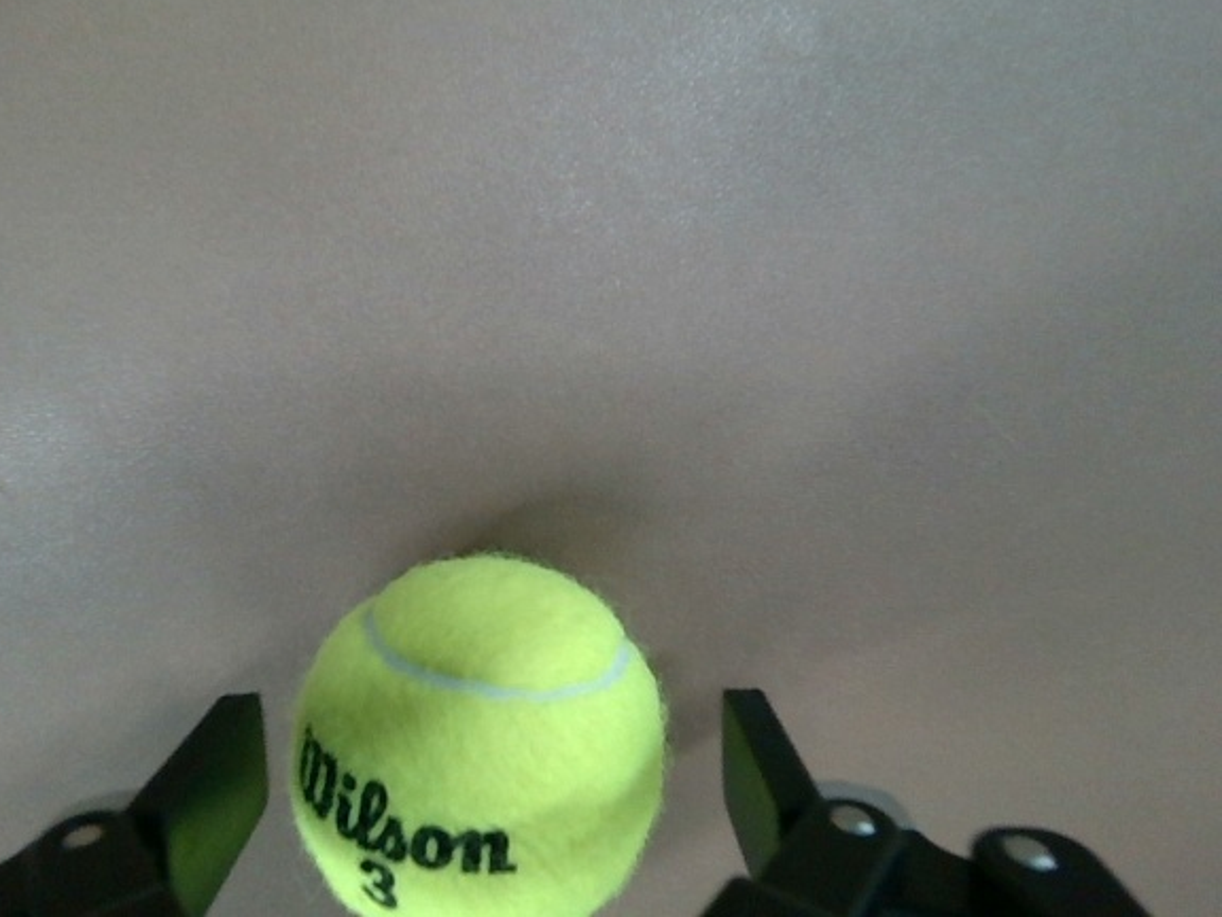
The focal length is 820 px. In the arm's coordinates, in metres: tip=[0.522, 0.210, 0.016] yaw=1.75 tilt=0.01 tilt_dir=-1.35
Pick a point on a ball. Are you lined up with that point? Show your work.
Ball: at (484, 737)
Spot straight below the gripper: (493, 710)
Gap right in the picture ≈ 0.002 m
Gap up in the picture ≈ 0.014 m, after correcting for the viewing angle (in raw pixels, the point is below the landing spot)
Picture right, in the arm's axes = (cos(yaw), sin(yaw)) = (cos(1.75), sin(1.75)) = (-0.178, 0.984)
Picture up, in the arm's axes = (-sin(yaw), cos(yaw)) = (-0.984, -0.178)
Move = gap right × picture right + gap up × picture up = 0.002 × (-0.178, 0.984) + 0.014 × (-0.984, -0.178) = (-0.014, -0.001) m
New position = tip + move = (0.522, 0.210) + (-0.014, -0.001) = (0.508, 0.209) m
Distance to move = √((-0.014)² + (-0.001)²) = 0.014 m
Lined up (within 0.02 m)? 0.014 < 0.02, so yes
